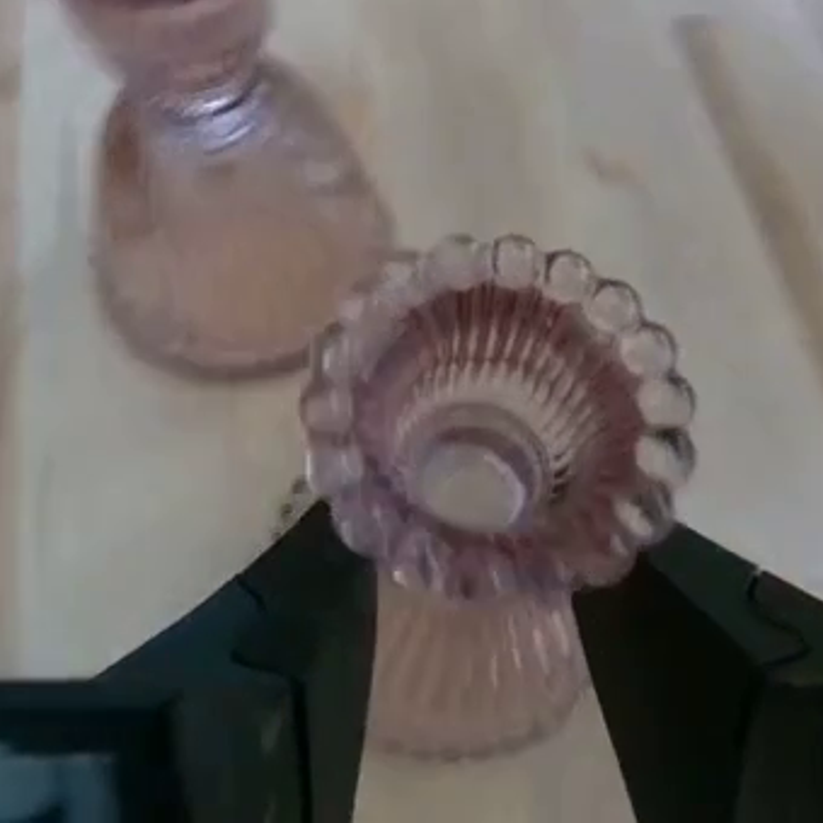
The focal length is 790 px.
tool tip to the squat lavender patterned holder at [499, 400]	25mm
